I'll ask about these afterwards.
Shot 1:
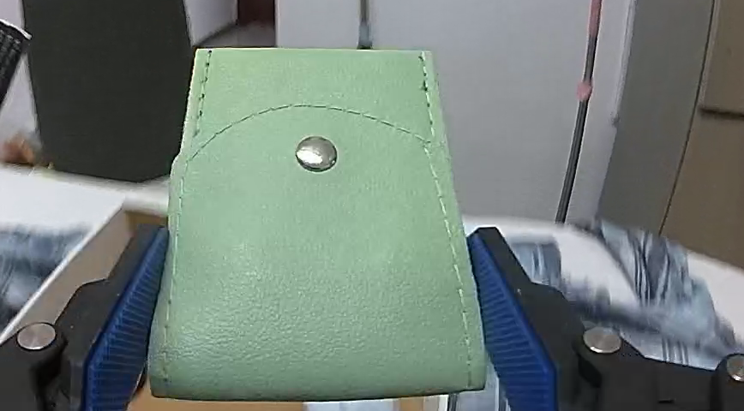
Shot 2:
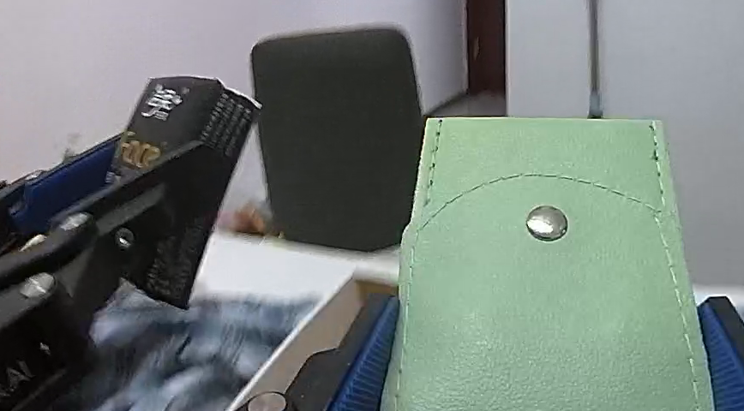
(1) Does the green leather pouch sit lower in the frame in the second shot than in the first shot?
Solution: yes
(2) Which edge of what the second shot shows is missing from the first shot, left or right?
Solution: left
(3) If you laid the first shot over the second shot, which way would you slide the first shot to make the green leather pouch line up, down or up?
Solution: down
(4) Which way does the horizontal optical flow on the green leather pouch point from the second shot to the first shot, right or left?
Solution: left
